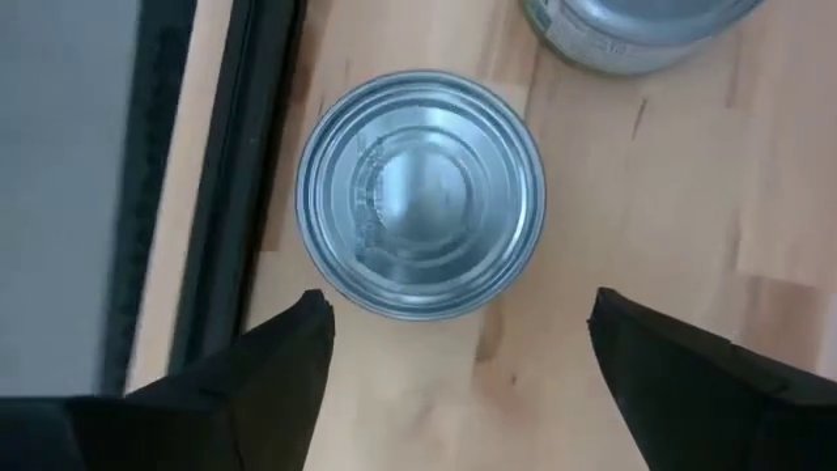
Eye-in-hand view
Are both of these false from the camera's view: 'the black frame bar is left of the gripper' and 'the gripper is right of the black frame bar'?
a. no b. yes
a. no
Does the black frame bar come after or before the image centre in a right-to-left scan?
a. after b. before
a. after
